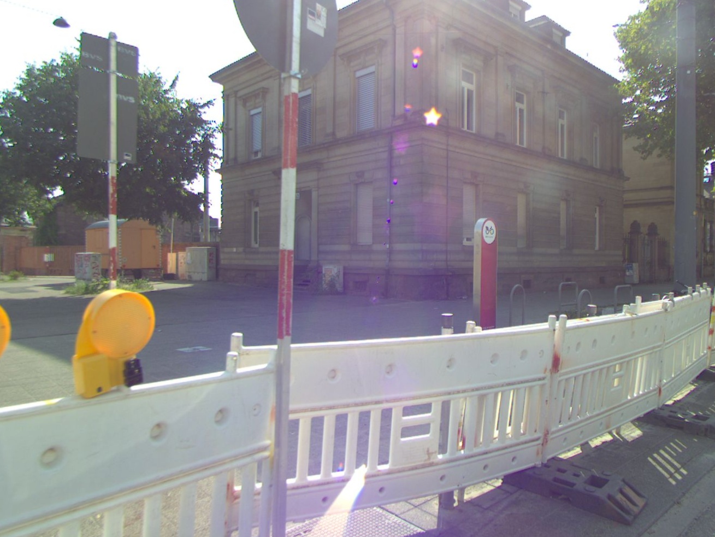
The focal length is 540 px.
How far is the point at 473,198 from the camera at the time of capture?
752 inches

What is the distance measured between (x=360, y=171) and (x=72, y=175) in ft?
31.5

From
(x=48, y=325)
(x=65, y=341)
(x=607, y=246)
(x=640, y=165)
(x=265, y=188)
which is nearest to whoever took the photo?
(x=65, y=341)

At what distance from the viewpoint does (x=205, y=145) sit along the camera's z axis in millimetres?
20811

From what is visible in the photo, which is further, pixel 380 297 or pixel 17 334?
pixel 380 297

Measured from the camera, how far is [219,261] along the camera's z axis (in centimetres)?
2715

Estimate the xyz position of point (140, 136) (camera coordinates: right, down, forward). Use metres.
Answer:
(-8.39, -4.92, 21.22)

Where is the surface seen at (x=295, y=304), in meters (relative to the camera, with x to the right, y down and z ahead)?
(-1.79, 1.00, 15.91)

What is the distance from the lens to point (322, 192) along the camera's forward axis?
2045cm

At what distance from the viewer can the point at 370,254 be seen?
61.0ft

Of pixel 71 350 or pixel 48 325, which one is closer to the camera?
pixel 71 350

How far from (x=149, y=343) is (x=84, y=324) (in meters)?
3.75

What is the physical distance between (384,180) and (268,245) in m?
7.30

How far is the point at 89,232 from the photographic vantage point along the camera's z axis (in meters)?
28.0

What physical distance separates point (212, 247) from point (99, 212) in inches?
291

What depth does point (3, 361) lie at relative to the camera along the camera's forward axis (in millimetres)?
7143

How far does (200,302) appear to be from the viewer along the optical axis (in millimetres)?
16370

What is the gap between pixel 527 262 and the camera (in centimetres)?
2104

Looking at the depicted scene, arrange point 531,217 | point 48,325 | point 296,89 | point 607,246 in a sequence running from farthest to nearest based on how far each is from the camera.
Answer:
1. point 607,246
2. point 531,217
3. point 48,325
4. point 296,89

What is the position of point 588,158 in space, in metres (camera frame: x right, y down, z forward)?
(10.84, -4.94, 24.97)

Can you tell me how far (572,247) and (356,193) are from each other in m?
10.5

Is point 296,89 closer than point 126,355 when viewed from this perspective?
Yes

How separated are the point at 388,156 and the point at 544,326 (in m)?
8.81
